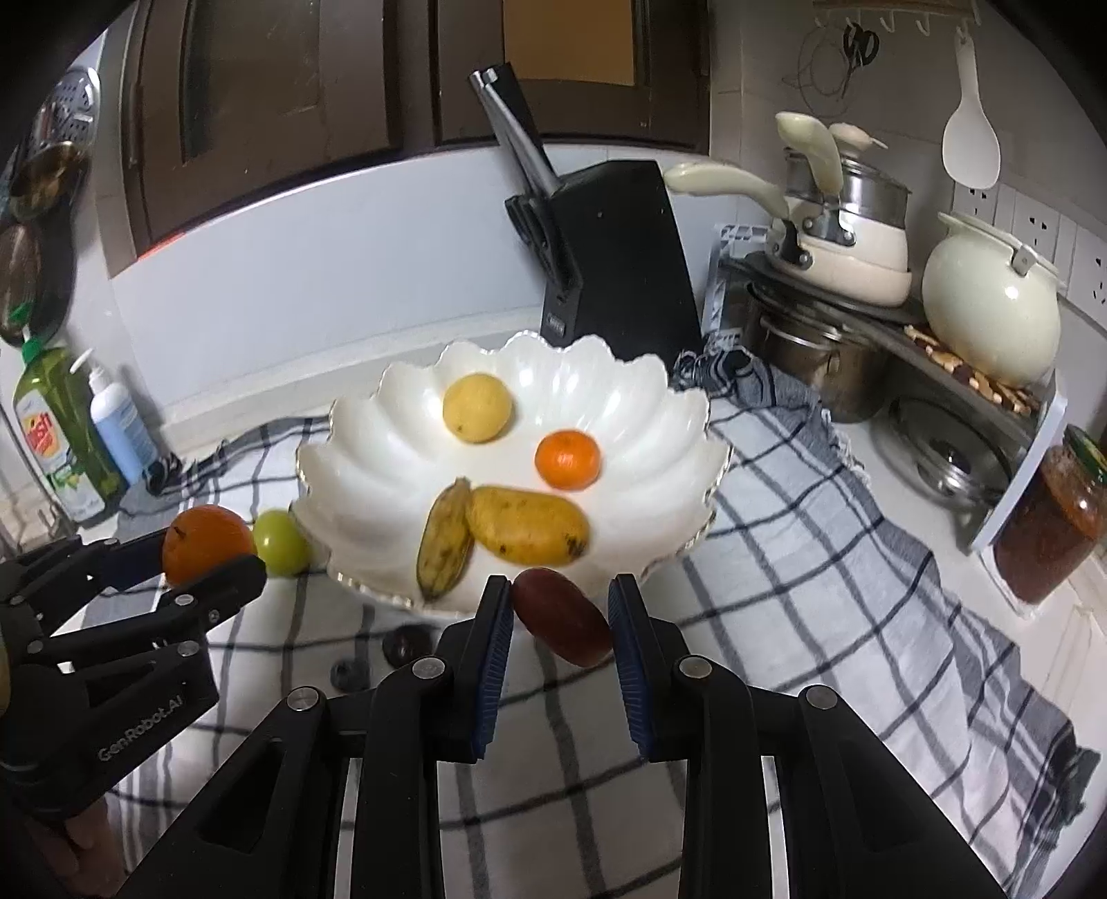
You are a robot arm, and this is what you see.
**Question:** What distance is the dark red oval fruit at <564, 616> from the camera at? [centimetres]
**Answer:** 11.2

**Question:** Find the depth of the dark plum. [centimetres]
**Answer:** 20.6

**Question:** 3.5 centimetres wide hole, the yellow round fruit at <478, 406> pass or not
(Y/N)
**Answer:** N

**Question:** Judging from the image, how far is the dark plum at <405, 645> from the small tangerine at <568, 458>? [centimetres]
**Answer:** 16.1

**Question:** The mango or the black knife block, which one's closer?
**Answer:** mango

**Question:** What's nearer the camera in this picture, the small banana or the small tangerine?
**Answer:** small banana

